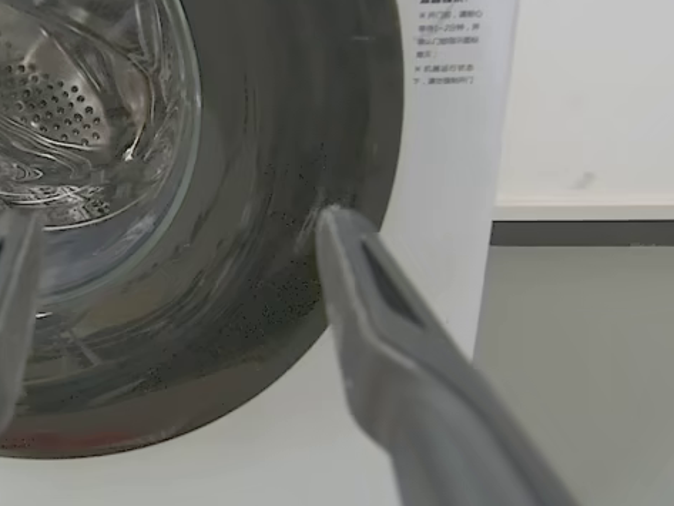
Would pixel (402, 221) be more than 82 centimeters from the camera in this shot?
no
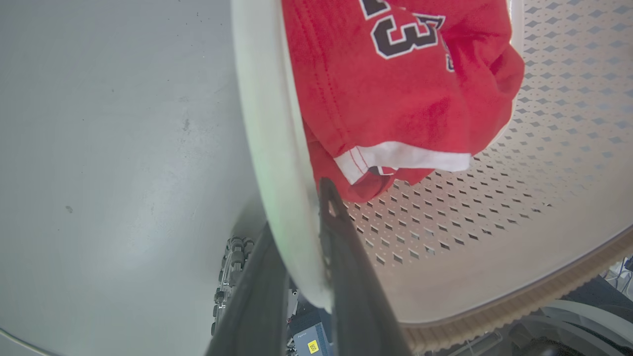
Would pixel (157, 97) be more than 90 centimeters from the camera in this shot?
no
